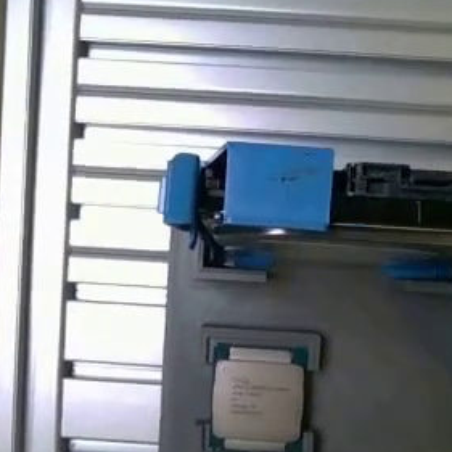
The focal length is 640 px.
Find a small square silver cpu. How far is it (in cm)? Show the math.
Location: (259, 394)
Edge pixels: (213, 405), (303, 405)
Apparent span = 303 - 213 = 90 px
Real span: about 4.1 cm
Distance from the camera = focal length * real span / apparent span = 640 * 4.1 / 90 = 29.2 cm
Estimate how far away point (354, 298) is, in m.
0.301
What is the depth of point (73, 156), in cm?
30.8
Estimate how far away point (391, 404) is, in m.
0.303
